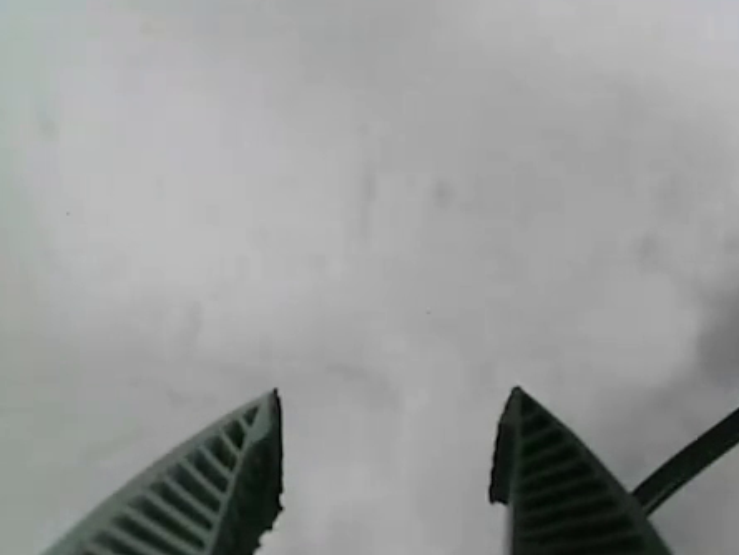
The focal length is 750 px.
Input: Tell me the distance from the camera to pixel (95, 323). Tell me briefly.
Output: 0.17 m or so.
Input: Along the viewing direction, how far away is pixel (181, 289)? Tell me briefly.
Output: Approximately 0.17 m.
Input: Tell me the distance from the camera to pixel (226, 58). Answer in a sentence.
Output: Its depth is about 0.17 m.
